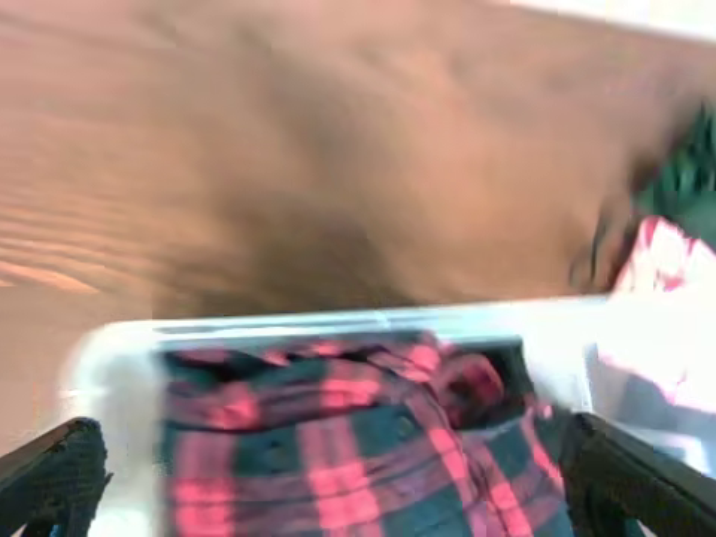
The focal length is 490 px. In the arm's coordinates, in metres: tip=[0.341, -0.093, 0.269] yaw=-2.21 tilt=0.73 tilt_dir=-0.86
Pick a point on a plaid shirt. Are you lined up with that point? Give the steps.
Plaid shirt: pixel (349, 446)
Spot straight below the gripper: (255, 412)
Gap right in the image ≈ 0.048 m
Gap up in the image ≈ -0.016 m
Image right, in the arm's axes = (cos(yaw), sin(yaw)) = (cos(-2.21), sin(-2.21)) = (-0.597, -0.803)
Image up, in the arm's axes = (-sin(yaw), cos(yaw)) = (0.803, -0.597)
Move = gap right · image right + gap up · image up = 0.048 · (-0.597, -0.803) + (-0.016) · (0.803, -0.597) = (-0.042, -0.029) m
New position = tip + move = (0.341, -0.093) + (-0.042, -0.029) = (0.299, -0.122) m
Length of the move = √((-0.042)² + (-0.029)²) = 0.051 m
Lined up (within 0.02 m)? 0.051 ≥ 0.02, so no
